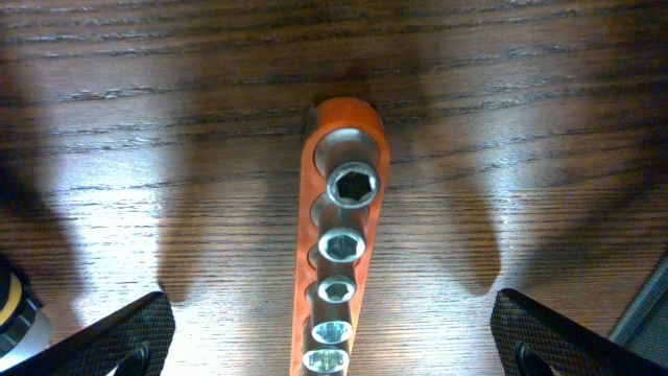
> Sideways distance, fingertips to the orange socket rail seen at (341,113)? Tell me briefly.
Roughly 2 millimeters right.
> How far is the orange socket rail seen at (341,113) from where the picture was taken? Tell me briefly.
Its depth is about 60 millimeters.
